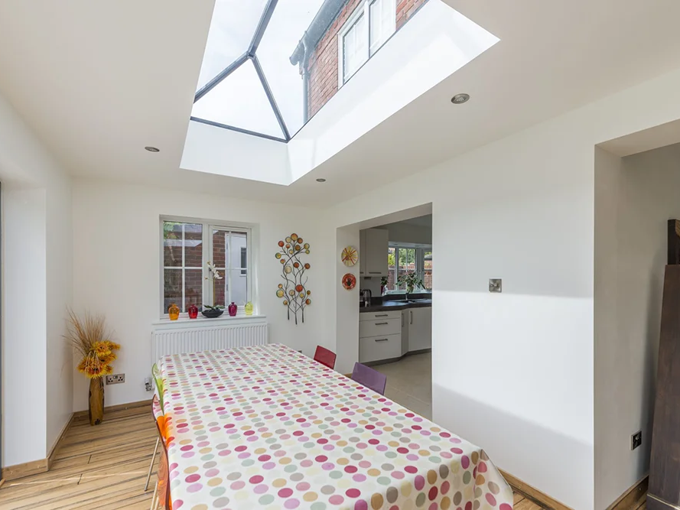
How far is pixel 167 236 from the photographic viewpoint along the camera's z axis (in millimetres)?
3931

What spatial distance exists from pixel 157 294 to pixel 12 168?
1848 mm

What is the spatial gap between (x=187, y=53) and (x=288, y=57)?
60.9 inches

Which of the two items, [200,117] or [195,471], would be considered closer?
[195,471]

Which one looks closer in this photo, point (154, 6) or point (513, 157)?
point (154, 6)

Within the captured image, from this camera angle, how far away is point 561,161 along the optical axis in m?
1.93

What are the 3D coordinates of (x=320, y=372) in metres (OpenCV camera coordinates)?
(-0.12, 0.72, 2.10)

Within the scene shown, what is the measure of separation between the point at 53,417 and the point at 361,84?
10.7 feet

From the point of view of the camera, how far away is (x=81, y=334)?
316 centimetres

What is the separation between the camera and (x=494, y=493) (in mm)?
1138

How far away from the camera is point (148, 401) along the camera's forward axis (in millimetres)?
3566

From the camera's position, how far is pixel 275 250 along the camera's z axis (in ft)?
14.1

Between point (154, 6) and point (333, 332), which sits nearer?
point (154, 6)

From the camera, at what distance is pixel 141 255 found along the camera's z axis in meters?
3.59

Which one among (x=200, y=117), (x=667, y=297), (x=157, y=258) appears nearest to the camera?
(x=667, y=297)

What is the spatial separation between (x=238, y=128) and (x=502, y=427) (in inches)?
124

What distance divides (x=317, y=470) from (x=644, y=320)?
230 cm

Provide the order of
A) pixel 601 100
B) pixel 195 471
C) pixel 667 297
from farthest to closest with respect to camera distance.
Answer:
pixel 667 297, pixel 601 100, pixel 195 471

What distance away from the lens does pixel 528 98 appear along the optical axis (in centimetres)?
176

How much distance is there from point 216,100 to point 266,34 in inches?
27.2

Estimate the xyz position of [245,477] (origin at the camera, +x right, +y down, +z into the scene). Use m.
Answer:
(-0.29, 0.68, 1.06)

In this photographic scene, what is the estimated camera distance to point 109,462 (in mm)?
2517

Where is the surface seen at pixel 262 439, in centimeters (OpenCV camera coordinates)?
(-29, 69, 129)
